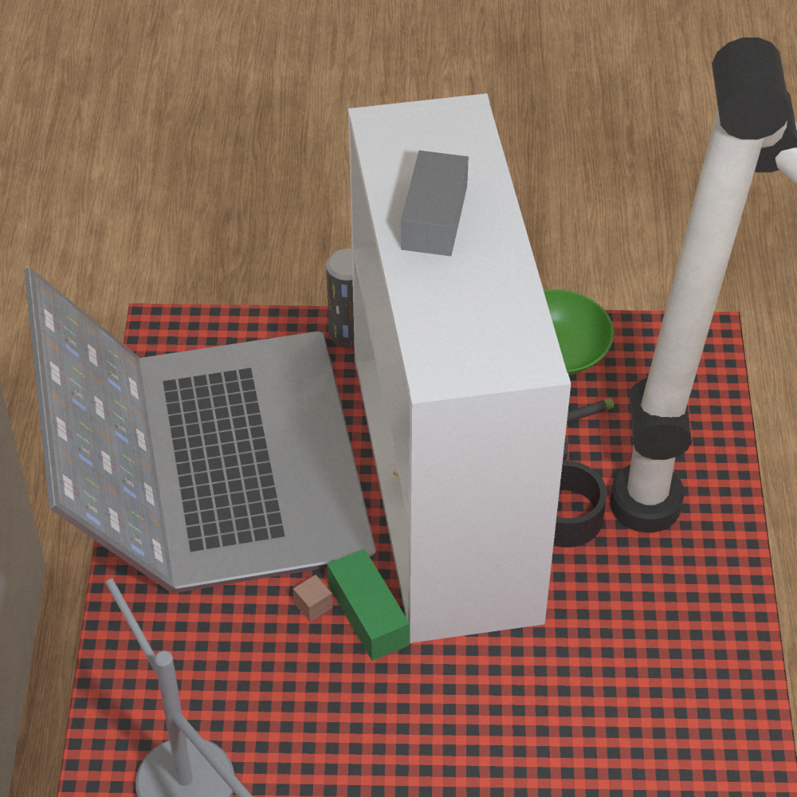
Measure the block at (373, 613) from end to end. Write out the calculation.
Physical size ≈ 12.2 cm
Opposite edges: (341, 558), (395, 650)
Apparent size = √((395 - 341)² + (650 - 558)²) = 107 px
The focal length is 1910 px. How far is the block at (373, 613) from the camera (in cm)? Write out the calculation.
Depth = focal length × physical size / apparent size = 1910 × 12.2 / 107 = 217.8 cm
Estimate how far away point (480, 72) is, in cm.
370.5
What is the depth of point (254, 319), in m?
2.459
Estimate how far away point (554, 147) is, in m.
3.570
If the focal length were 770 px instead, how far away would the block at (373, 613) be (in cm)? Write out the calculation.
Depth = focal length × physical size / apparent size = 770 × 12.2 / 107 = 87.8 cm
